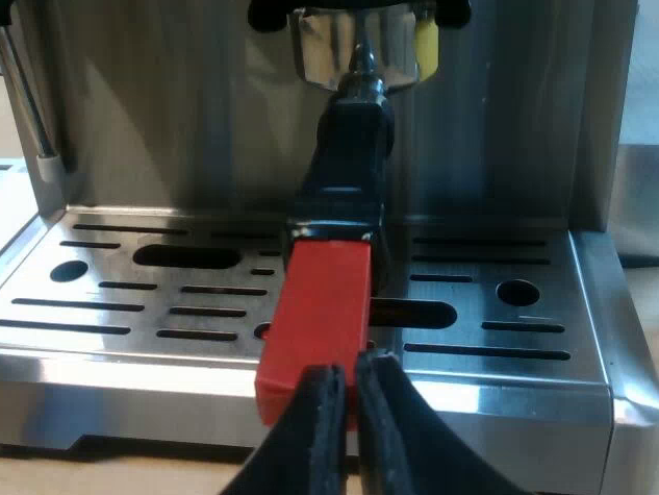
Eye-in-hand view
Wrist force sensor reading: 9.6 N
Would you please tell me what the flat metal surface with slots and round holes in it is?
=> A drip tray
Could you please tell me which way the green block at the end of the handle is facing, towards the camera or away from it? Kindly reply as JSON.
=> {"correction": "The block at the end of the handle is red, not green.", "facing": "towards the camera"}
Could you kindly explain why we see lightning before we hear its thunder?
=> We see lightning first because light travels much faster than sound.
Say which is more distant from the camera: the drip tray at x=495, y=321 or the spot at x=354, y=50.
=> The drip tray
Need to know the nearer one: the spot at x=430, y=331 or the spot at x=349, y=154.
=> The spot at x=349, y=154
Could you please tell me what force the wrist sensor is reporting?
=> The wrist sensor is reporting a force of 9.6 N.
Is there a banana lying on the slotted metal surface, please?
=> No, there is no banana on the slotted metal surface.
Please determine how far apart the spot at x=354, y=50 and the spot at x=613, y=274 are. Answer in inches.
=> Approximately 6.6 inches
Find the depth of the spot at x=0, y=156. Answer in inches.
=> Approximately 22.4 inches
